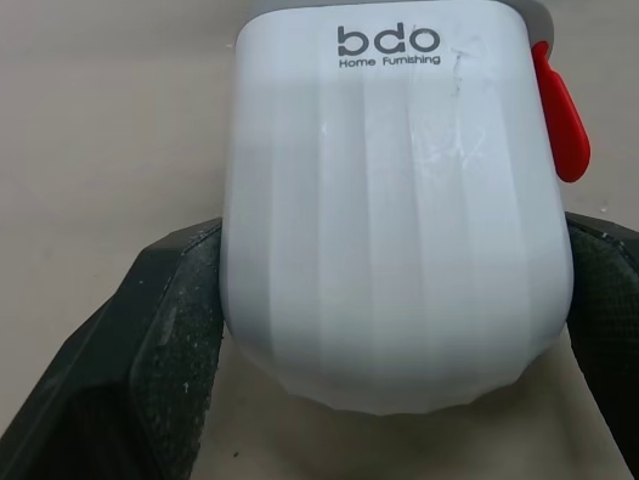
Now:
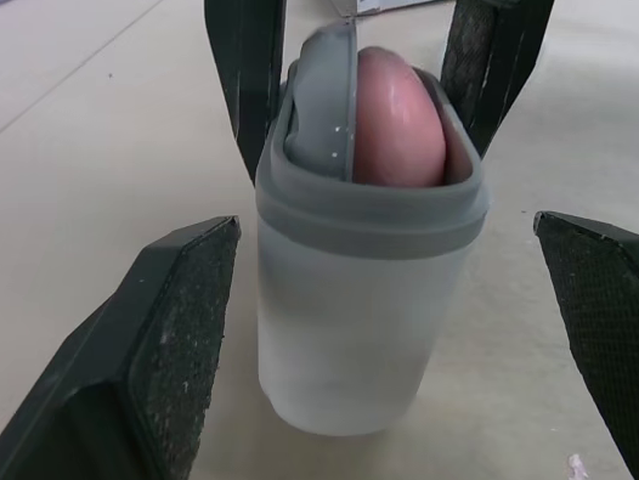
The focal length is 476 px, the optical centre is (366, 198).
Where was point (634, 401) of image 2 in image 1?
on the gripper
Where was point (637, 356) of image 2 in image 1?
on the gripper
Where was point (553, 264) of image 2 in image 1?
on the gripper
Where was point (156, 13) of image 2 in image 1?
out of view
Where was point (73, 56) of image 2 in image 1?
out of view
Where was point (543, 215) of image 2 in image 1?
on the gripper
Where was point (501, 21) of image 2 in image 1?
out of view
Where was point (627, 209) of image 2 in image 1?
out of view
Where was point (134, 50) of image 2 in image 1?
out of view
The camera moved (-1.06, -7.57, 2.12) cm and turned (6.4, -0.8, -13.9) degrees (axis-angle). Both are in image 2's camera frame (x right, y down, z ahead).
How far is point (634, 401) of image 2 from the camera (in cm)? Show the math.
In image 1: it moves with the camera, so can't triangulate
Estimated depth ~ 7.0 cm
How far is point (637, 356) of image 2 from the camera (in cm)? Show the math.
In image 1: it moves with the camera, so can't triangulate
Estimated depth ~ 6.9 cm
